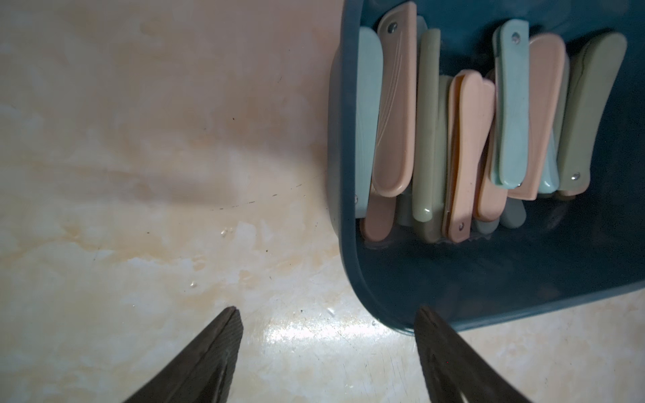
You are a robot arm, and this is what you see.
- How far away from the fingertips is the dark teal storage box @ <572, 259>?
Options: 3.6 in | 7.1 in
- 7.1 in
